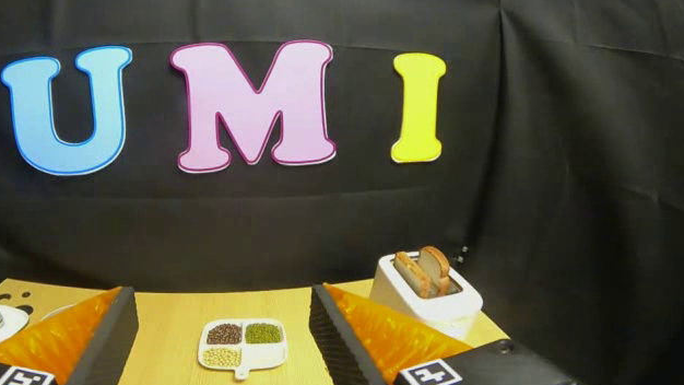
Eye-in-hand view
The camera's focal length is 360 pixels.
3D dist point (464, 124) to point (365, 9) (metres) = 0.439
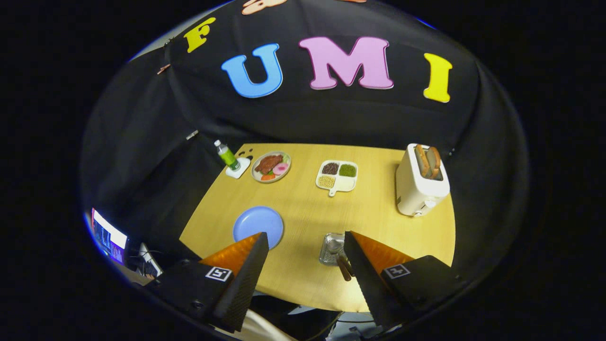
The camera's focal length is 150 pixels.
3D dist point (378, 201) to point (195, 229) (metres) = 0.784
